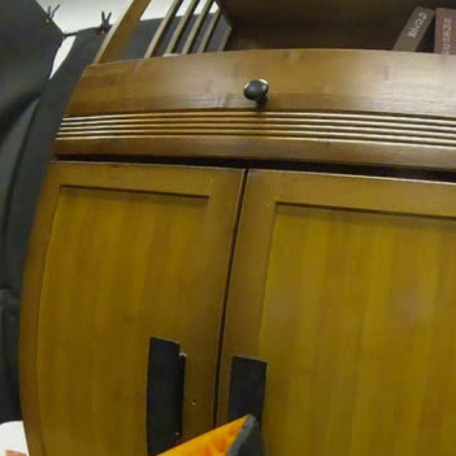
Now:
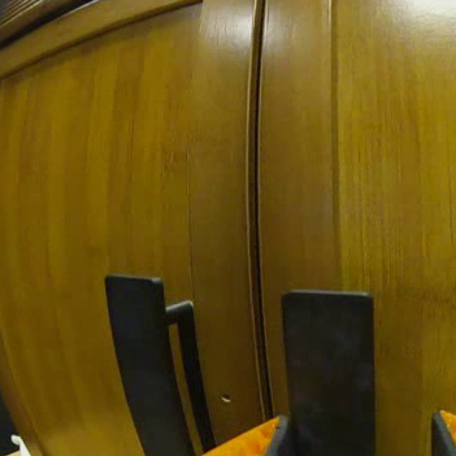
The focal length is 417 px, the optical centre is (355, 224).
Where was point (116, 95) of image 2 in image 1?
[153, 239]
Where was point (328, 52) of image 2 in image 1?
[266, 251]
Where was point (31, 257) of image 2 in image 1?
[80, 313]
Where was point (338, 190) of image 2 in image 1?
[260, 316]
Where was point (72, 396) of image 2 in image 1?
[87, 400]
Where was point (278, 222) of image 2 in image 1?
[232, 326]
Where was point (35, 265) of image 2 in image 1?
[83, 318]
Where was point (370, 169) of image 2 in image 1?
[276, 310]
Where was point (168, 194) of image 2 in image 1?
[179, 301]
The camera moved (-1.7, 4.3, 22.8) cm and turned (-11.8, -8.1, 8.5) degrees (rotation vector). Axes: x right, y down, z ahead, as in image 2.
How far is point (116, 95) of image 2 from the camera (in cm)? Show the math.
Same point in image 1: (153, 239)
Lens distortion: too large to triangulate
Estimated depth: about 20.2 cm
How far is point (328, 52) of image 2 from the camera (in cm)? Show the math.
Same point in image 1: (266, 251)
Lens distortion: too large to triangulate
Estimated depth: about 17.2 cm
